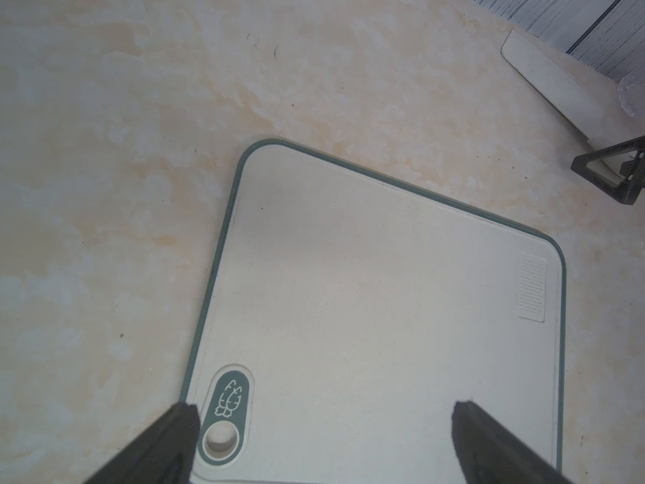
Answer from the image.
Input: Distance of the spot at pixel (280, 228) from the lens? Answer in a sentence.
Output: In this image, the depth of the spot at pixel (280, 228) is roughly 0.245 meters.
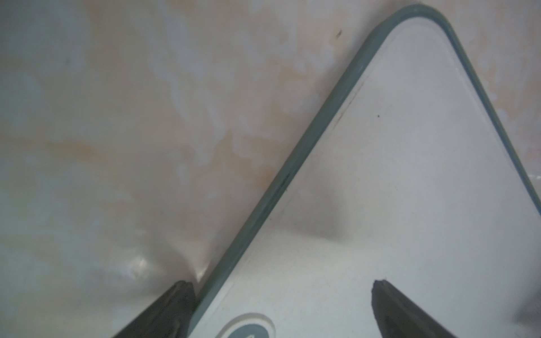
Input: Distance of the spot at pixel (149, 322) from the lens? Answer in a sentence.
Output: In this image, the depth of the spot at pixel (149, 322) is roughly 0.065 meters.
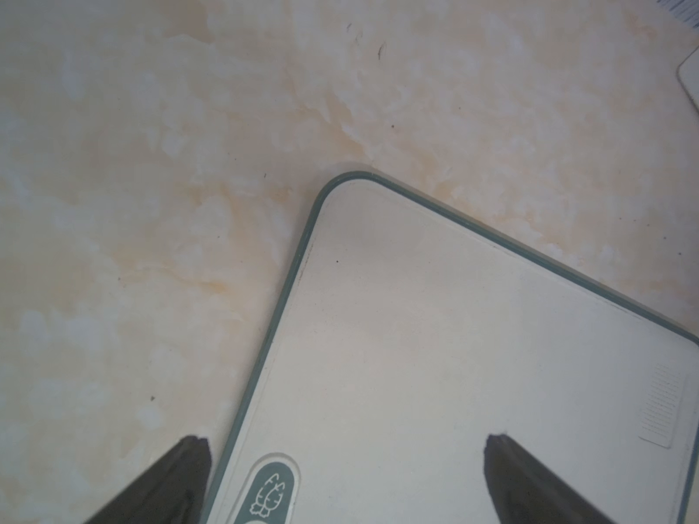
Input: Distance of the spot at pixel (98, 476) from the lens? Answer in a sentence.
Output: In this image, the depth of the spot at pixel (98, 476) is roughly 0.160 meters.
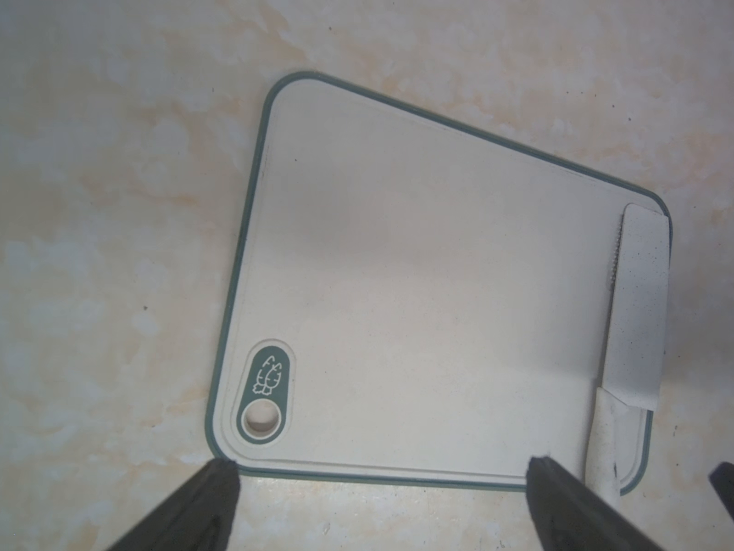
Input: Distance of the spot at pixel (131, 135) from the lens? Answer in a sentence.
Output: In this image, the depth of the spot at pixel (131, 135) is roughly 0.211 meters.
